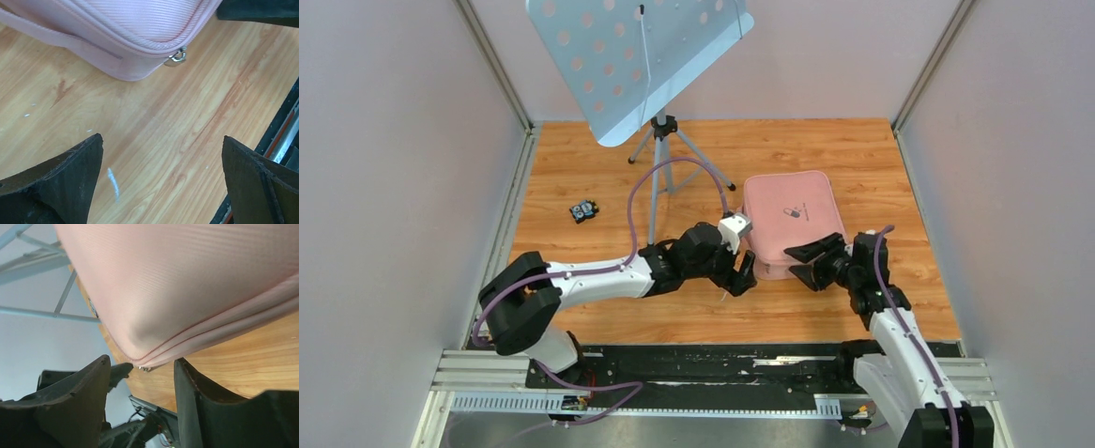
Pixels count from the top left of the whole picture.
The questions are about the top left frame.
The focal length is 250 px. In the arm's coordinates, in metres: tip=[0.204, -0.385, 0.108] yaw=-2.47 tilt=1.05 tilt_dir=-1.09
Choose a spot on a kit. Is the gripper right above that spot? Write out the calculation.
Kit: at (117, 8)
Spot straight below the gripper: (130, 141)
Offset right in the picture ≈ -0.029 m
Offset up in the picture ≈ 0.077 m
Picture right, in the arm's axes = (cos(yaw), sin(yaw)) = (cos(-2.47), sin(-2.47)) = (-0.783, -0.622)
Picture up, in the arm's axes = (-sin(yaw), cos(yaw)) = (0.622, -0.783)
Move = offset right · picture right + offset up · picture up = -0.029 · (-0.783, -0.622) + 0.077 · (0.622, -0.783) = (0.071, -0.042) m
New position = tip + move = (0.204, -0.385) + (0.071, -0.042) = (0.275, -0.427) m
Distance to move = √(0.071² + (-0.042)²) = 0.082 m
Lined up (within 0.02 m)? 0.082 ≥ 0.02, so no
